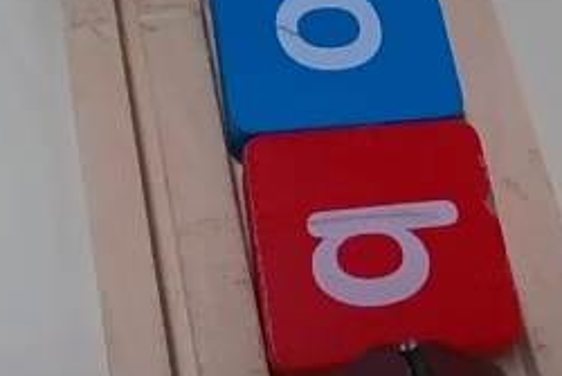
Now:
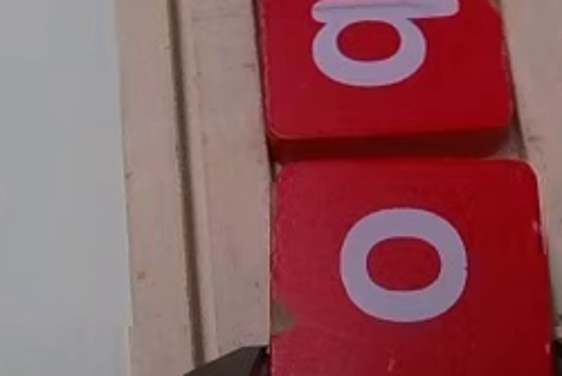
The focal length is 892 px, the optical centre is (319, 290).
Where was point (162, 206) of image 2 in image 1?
out of view
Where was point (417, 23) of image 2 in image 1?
[417, 234]
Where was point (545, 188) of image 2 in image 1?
out of view
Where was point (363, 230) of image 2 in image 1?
out of view
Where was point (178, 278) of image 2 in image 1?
out of view
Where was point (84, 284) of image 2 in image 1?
out of view
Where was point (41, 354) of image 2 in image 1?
out of view
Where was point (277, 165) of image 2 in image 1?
out of view
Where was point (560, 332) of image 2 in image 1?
out of view
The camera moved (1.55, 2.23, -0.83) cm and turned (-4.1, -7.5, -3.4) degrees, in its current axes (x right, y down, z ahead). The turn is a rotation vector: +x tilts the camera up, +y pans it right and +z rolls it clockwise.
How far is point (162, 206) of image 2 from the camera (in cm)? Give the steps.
In image 1: out of view, so can't triangulate
Depth by eye: about 12.3 cm
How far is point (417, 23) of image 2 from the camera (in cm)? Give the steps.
In image 1: (417, 234)
Lens distortion: small
With the camera's turn undone = (417, 234) rotated by (4.1, 7.5, 3.4) degrees = (544, 177)
Shift in y = 177 - 23 = 154 px
Pixels from centre = 177 - 290 = -113 px
Depth = (focal length * move down - pixels from centre * move ahead) / shift = (892 * 2.23 - (-113) * (-0.83)) / 154 = (1989.16 - 93.79) / 154 = 1895.37 / 154 = 12.3 cm
